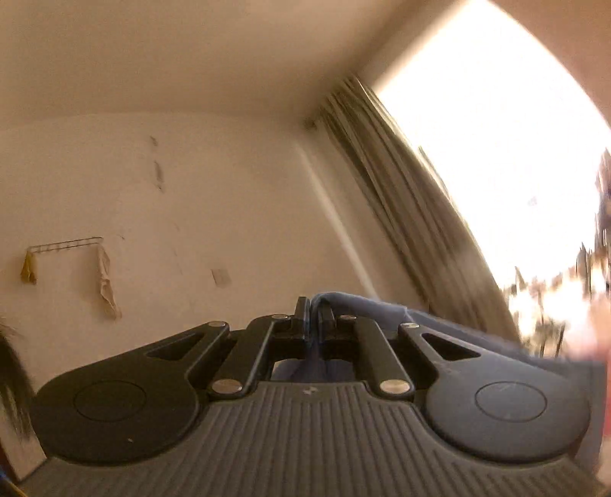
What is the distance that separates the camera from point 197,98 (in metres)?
1.874

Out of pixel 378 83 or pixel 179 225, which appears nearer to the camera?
pixel 179 225

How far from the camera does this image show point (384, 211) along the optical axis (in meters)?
2.031

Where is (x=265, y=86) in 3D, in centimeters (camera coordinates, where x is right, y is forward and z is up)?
(-37.6, 203.4, 123.7)

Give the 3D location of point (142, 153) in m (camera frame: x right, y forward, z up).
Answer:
(-1.136, 1.601, 0.583)

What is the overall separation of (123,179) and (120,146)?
0.302 meters

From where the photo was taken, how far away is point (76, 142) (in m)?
1.350

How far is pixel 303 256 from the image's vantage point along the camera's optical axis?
186.8 cm

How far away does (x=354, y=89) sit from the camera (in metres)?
2.120

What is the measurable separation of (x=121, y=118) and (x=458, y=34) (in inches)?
105.53

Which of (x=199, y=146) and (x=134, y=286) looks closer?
(x=134, y=286)

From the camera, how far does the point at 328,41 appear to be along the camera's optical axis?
179.8 centimetres

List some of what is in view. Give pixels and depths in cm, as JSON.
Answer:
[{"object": "bare wall", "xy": [172, 214], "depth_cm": 152.6}]

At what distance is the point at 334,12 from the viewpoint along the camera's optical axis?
61.72 inches

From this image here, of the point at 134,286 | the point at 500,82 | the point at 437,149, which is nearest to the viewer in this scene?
the point at 134,286

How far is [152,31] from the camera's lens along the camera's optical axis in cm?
121.5

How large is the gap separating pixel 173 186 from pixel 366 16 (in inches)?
73.49

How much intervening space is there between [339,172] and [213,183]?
3.602ft
